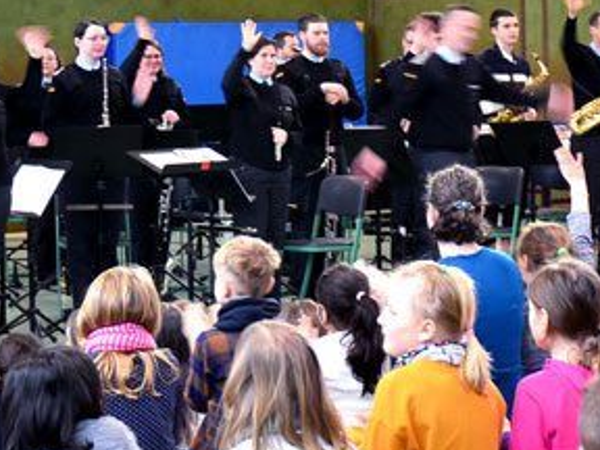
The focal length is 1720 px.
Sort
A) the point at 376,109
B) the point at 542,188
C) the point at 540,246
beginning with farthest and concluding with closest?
the point at 542,188 > the point at 376,109 > the point at 540,246

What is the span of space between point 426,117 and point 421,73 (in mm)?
299

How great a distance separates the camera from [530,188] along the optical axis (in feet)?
43.4

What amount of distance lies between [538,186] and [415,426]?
1044 centimetres

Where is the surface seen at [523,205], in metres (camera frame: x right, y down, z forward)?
(1.82, -0.16, 14.09)

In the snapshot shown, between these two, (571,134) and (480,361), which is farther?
(571,134)

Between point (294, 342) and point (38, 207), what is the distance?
17.5 ft

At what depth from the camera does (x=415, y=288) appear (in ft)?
14.4

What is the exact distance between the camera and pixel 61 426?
377cm

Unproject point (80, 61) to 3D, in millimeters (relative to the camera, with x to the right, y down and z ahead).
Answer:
(-1383, -1029, 10793)

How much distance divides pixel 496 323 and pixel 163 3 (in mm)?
11505

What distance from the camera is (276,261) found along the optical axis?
583cm

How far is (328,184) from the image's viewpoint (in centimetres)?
1067

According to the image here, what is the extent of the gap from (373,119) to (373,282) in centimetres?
676

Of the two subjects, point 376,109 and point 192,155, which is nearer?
point 192,155

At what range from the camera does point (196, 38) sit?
16396 mm

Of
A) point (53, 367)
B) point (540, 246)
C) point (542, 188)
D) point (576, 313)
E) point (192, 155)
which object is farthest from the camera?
point (542, 188)

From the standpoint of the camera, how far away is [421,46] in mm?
11562

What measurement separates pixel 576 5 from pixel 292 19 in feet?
16.9

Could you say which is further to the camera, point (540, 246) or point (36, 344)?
point (540, 246)

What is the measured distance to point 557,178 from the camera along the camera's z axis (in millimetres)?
13302

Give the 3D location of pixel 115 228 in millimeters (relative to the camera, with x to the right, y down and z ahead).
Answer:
(-1129, 19, 10523)

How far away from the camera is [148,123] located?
11321mm
